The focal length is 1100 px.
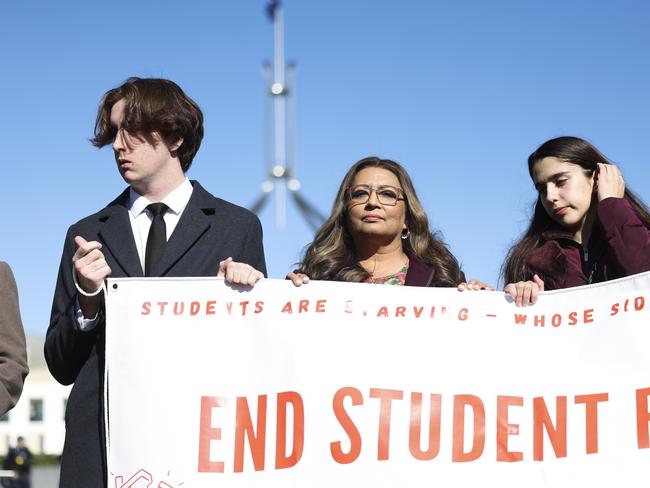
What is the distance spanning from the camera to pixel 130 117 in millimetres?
4945

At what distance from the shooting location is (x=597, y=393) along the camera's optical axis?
4941mm

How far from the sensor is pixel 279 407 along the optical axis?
491cm

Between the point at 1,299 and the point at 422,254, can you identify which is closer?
the point at 1,299

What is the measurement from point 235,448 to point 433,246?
1.54 metres

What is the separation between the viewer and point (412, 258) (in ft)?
18.5

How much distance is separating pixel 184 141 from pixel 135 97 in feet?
1.09

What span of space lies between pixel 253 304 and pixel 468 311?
0.99 metres

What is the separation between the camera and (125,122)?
16.3 feet

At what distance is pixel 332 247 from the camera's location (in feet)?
18.7

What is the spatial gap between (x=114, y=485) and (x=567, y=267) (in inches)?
93.1

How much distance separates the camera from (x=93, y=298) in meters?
4.84

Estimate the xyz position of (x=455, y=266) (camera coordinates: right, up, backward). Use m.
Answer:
(0.67, -0.12, -5.62)

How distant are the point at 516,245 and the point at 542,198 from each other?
31 cm

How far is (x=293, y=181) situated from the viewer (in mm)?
50469

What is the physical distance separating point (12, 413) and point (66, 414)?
256 ft

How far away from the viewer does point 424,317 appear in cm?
505

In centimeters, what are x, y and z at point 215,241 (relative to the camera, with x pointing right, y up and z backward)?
(-51, 1, -509)

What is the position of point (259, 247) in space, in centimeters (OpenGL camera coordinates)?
(-31, -2, -525)

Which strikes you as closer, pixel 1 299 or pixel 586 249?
pixel 1 299

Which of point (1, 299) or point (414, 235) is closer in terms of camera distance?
point (1, 299)
